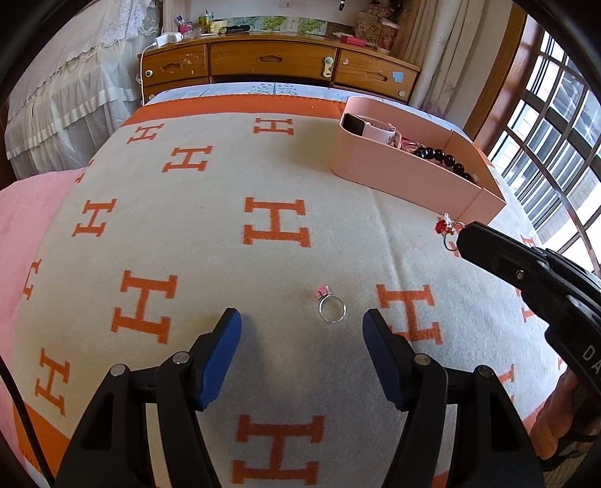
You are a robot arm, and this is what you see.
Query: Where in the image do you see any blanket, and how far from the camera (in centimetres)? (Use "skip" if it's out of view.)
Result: (x=210, y=233), 15.4 centimeters
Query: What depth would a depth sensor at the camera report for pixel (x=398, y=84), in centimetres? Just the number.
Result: 69.0
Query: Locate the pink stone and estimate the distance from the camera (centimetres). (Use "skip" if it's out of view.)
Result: (x=331, y=305), 13.6 centimeters
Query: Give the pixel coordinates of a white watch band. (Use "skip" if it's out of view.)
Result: skip
